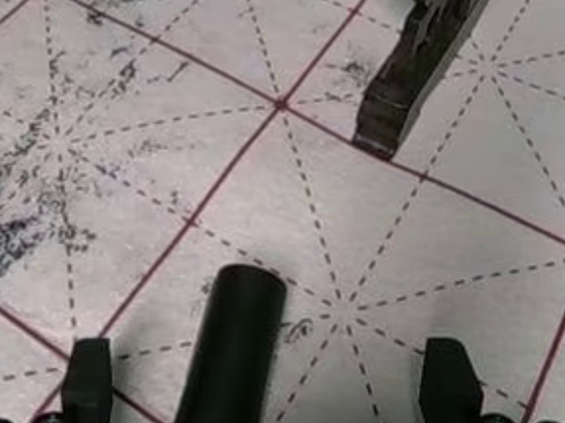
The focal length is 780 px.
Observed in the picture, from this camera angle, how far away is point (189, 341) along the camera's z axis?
0.670ft

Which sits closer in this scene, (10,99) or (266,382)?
(266,382)

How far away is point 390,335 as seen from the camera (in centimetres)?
20.6

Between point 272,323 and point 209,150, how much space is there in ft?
0.21

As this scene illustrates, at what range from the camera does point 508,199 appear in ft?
0.75

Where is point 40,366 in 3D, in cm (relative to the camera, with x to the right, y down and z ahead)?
(-6.2, 3.9, 19.9)

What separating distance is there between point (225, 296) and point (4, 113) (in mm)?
101

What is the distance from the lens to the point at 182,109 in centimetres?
24.1

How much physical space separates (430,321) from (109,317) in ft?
0.28

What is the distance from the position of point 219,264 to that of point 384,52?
9.5 cm

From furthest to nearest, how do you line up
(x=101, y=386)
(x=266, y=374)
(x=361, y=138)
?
(x=361, y=138), (x=266, y=374), (x=101, y=386)

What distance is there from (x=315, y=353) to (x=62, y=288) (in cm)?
7.0

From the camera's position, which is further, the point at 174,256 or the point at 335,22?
the point at 335,22

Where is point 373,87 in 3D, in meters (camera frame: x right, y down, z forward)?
(0.026, -0.036, 0.223)

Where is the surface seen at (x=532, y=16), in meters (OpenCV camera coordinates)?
(0.086, -0.067, 0.266)

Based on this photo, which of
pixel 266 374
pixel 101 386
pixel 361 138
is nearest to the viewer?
pixel 101 386

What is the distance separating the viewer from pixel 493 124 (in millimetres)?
242

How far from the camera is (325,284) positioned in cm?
21.3

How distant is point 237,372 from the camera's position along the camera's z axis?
0.18 metres

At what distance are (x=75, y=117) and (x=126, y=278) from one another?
59mm

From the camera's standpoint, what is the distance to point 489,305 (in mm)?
211

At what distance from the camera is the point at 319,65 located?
0.830 feet

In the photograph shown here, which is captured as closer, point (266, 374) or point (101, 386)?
point (101, 386)
